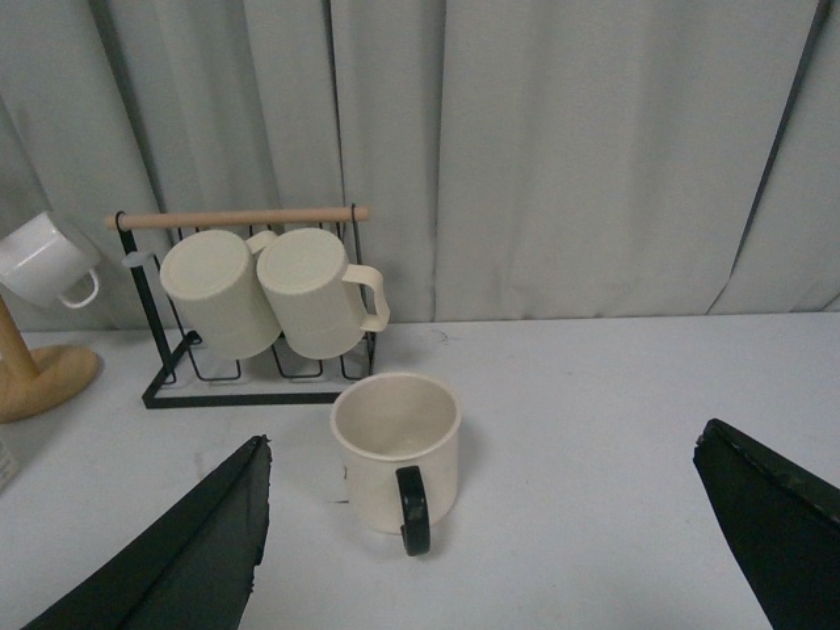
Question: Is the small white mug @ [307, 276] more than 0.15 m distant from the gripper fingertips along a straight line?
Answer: Yes

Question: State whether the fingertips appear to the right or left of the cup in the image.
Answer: Right

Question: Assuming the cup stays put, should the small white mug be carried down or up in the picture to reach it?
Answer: Down

